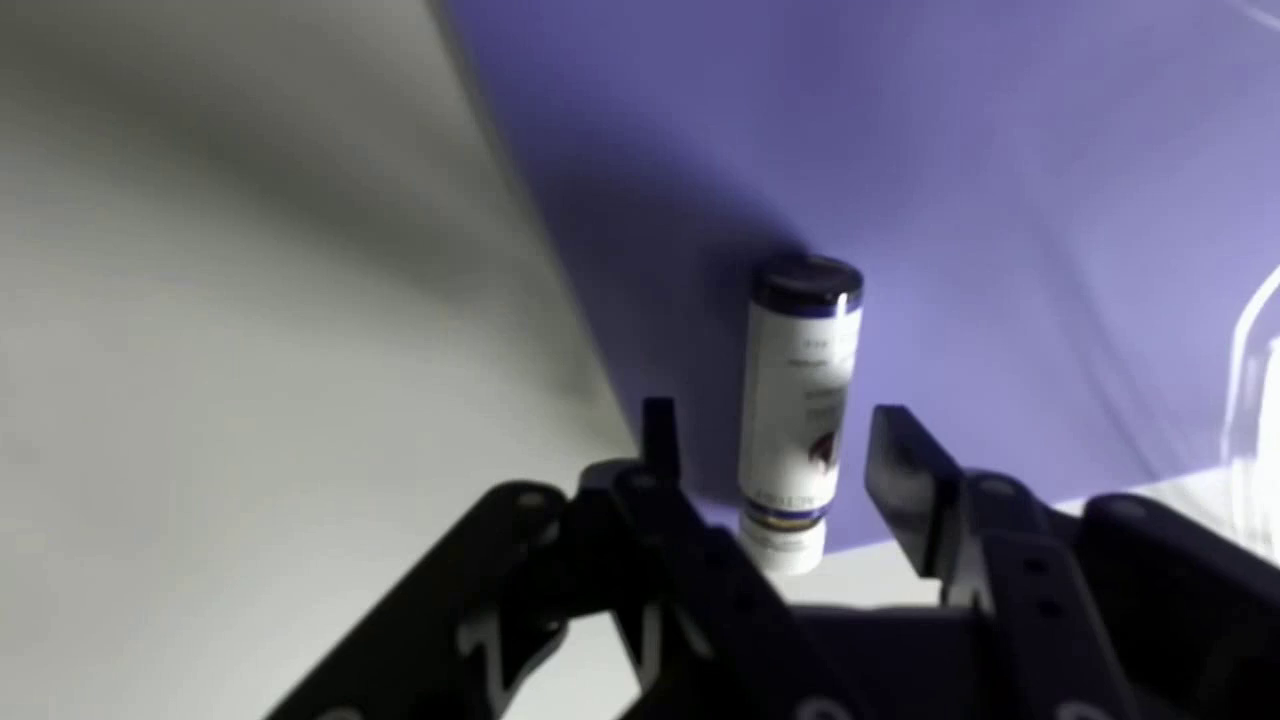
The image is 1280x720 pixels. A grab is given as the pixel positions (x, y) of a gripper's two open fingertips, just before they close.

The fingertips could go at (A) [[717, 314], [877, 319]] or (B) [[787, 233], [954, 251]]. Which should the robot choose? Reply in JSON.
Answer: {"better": "A", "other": "slips"}

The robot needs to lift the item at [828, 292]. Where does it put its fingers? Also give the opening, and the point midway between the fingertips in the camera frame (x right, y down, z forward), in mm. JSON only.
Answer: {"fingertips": [[697, 397], [880, 402]], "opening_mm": 44, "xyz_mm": [35, 9, 180]}

